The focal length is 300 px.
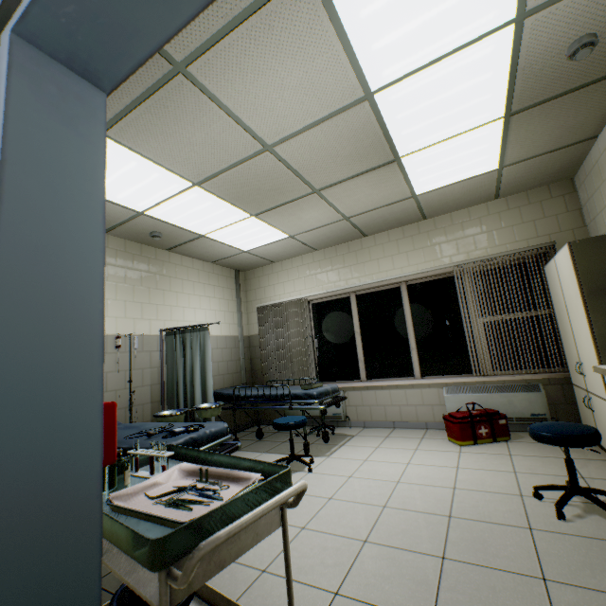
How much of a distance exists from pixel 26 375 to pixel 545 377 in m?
5.09

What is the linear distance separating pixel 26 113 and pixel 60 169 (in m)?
0.12

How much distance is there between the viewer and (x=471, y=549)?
1.91 metres

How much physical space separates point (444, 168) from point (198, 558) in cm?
405

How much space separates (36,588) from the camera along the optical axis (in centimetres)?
55

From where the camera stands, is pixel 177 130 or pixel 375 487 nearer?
pixel 177 130

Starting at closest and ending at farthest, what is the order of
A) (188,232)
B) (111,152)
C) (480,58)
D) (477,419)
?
(480,58) → (111,152) → (477,419) → (188,232)

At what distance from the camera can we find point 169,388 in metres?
4.39

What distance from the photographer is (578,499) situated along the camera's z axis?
235 cm

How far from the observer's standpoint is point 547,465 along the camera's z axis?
299 cm

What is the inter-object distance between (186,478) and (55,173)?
1195 mm

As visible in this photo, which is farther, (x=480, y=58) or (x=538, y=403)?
(x=538, y=403)

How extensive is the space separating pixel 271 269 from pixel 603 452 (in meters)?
5.56

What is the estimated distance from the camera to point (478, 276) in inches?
174

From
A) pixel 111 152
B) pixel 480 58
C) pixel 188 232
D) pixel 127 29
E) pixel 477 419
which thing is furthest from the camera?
pixel 188 232

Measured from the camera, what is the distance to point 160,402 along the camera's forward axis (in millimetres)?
4598

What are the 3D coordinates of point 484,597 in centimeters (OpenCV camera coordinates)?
(93, 151, 155)

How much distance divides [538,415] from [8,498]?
5.06 meters

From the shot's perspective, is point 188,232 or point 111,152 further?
point 188,232

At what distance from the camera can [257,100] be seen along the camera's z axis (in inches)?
93.0

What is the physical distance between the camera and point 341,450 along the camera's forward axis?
161 inches

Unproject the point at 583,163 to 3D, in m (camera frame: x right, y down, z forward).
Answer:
(3.45, -1.71, 3.72)

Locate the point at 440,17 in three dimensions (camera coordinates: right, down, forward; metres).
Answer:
(0.86, -1.78, 1.89)
